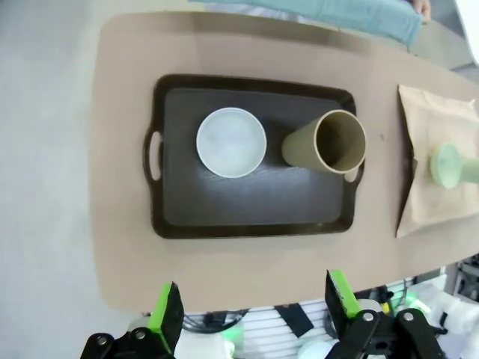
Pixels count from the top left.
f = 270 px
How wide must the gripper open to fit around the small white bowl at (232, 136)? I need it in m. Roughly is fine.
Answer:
Somewhere near 0.13 m.
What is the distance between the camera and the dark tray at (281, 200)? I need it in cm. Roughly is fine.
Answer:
54 cm.
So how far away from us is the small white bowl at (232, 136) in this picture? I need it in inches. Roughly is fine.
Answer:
Approximately 19 in.
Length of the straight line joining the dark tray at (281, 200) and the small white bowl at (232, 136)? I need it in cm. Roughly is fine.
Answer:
They're about 16 cm apart.
